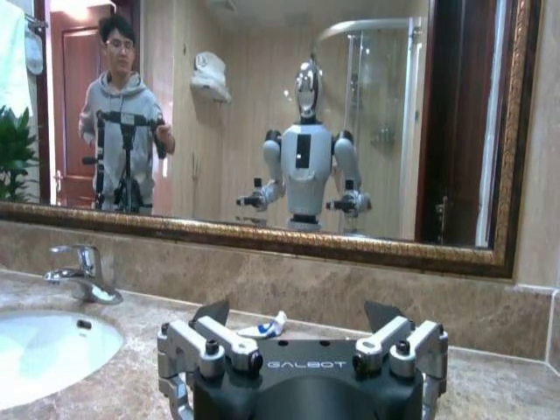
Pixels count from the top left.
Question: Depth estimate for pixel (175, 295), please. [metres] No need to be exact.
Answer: Around 0.8 metres.

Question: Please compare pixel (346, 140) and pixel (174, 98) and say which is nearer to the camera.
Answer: Pixel (346, 140).

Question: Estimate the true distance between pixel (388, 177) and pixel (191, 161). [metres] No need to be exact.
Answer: Around 1.8 metres.

